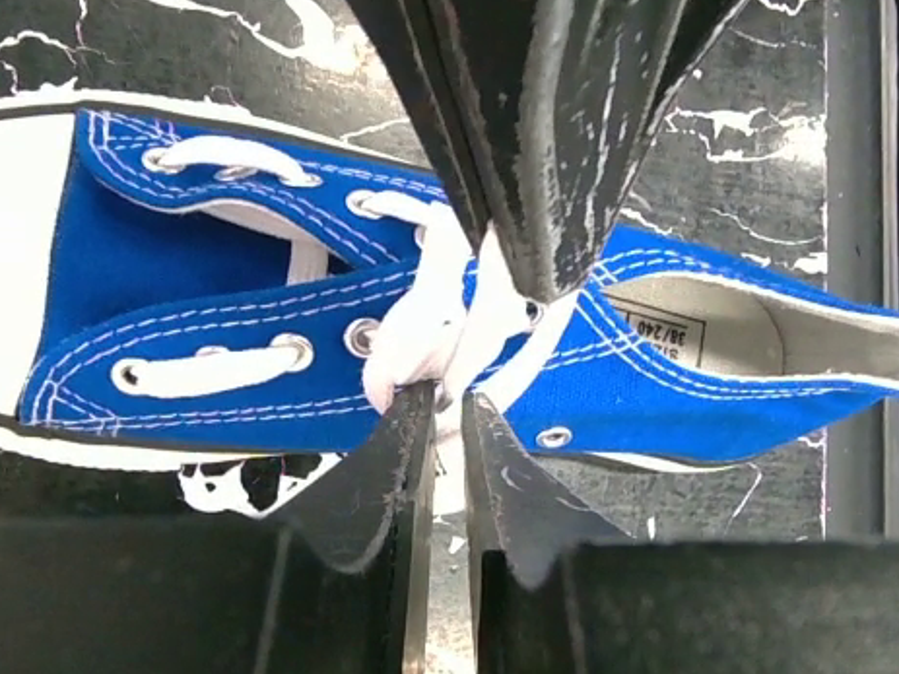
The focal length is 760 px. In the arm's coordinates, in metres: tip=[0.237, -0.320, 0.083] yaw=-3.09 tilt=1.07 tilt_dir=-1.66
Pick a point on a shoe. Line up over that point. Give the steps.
Shoe: pixel (164, 284)
Where the gripper would land: (453, 410)
Offset right in the image ≈ -0.059 m
Offset up in the image ≈ 0.026 m
Image right, in the arm's axes = (cos(yaw), sin(yaw)) = (cos(-3.09), sin(-3.09)) = (-0.999, -0.052)
Image up, in the arm's axes = (-sin(yaw), cos(yaw)) = (0.052, -0.999)
Move = offset right × image right + offset up × image up = -0.059 × (-0.999, -0.052) + 0.026 × (0.052, -0.999) = (0.060, -0.023) m
Goal = tip + move = (0.237, -0.320) + (0.060, -0.023) = (0.297, -0.343) m
Distance to move = √(0.060² + (-0.023)²) = 0.064 m
Lined up already (within 0.02 m)? 0.064 ≥ 0.02, so no
